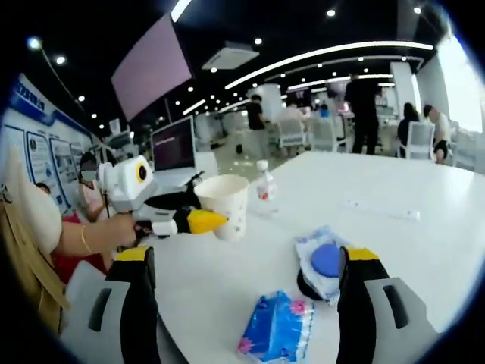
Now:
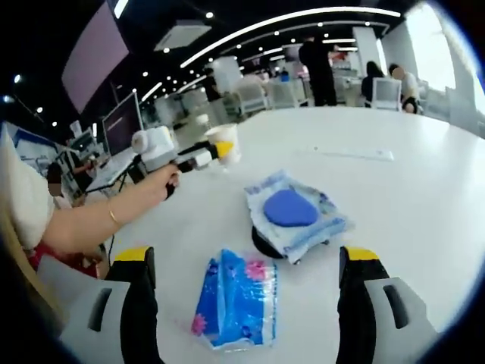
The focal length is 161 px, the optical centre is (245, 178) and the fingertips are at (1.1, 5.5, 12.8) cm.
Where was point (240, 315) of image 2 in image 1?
[281, 341]
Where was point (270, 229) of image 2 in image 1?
[316, 277]
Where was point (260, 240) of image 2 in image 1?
[304, 285]
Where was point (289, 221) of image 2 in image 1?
[331, 272]
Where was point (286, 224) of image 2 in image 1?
[329, 274]
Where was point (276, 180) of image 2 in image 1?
[322, 234]
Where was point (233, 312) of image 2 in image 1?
[277, 338]
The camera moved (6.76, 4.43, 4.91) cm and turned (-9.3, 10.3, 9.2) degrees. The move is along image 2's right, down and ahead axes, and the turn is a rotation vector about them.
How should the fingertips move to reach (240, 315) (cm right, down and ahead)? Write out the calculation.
Match in image 1: (281, 341)
Lens distortion: too large to triangulate
Depth ≈ 14.0 cm
Right of the camera ≈ -0.6 cm
Down from the camera ≈ 16.3 cm
From the fingertips = (right, down, depth) - fingertips = (-0.6, 16.3, 14.0) - (1.1, 5.5, 12.8) = (-1.7, 10.8, 1.2) cm
If I closed now, would that point be between the fingertips? no
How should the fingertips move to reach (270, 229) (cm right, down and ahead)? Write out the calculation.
Match in image 1: (316, 277)
Lens distortion: too large to triangulate
Depth ≈ 21.8 cm
Right of the camera ≈ 3.6 cm
Down from the camera ≈ 7.1 cm
From the fingertips = (right, down, depth) - fingertips = (3.6, 7.1, 21.8) - (1.1, 5.5, 12.8) = (2.5, 1.6, 9.0) cm
If I closed now, would that point be between the fingertips? no
